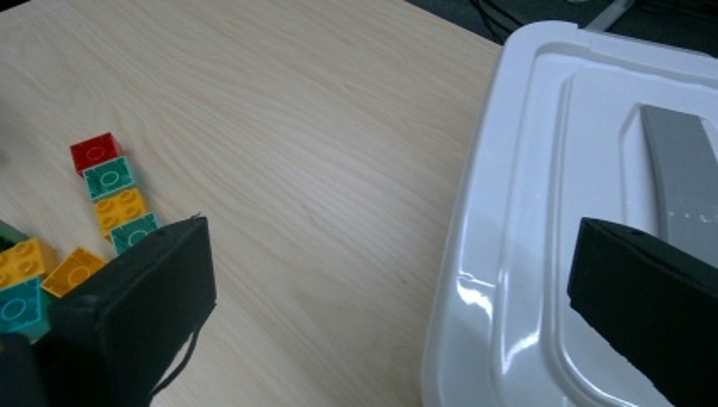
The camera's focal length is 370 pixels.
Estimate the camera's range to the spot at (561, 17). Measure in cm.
approx. 153.8 cm
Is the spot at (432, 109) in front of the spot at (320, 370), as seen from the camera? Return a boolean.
false
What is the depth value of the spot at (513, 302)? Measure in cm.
approx. 13.0 cm
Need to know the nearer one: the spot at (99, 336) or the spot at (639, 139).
the spot at (99, 336)
